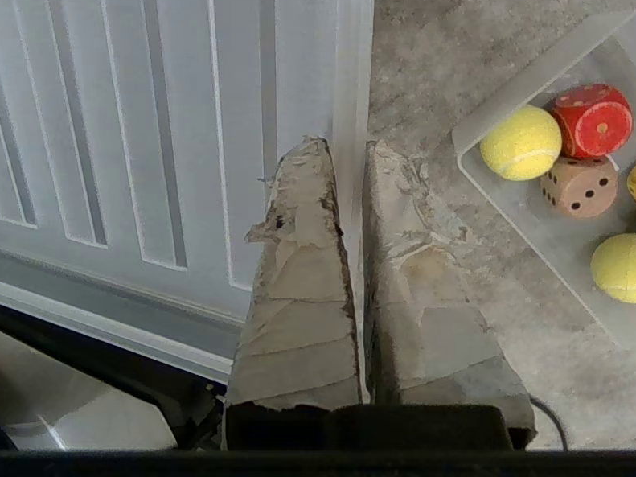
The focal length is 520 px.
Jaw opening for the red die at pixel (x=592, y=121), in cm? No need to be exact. 5
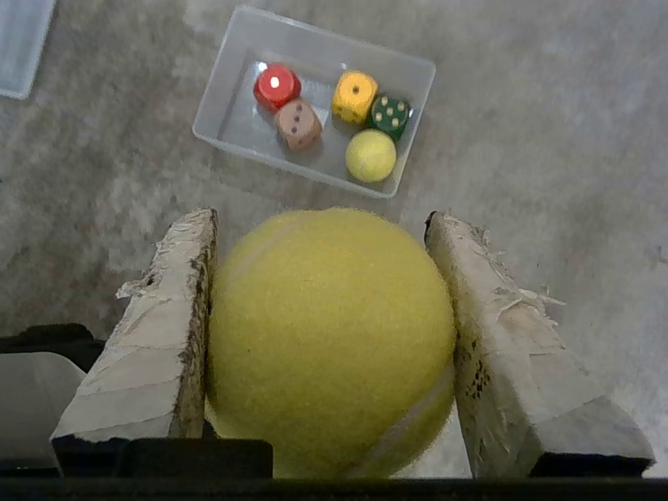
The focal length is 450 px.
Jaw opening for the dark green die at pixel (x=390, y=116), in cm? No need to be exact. 5
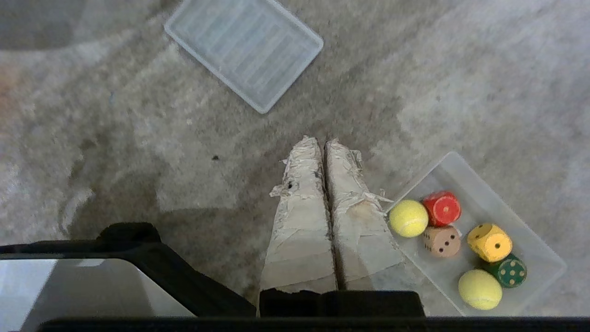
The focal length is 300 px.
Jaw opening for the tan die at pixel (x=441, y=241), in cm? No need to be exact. 6
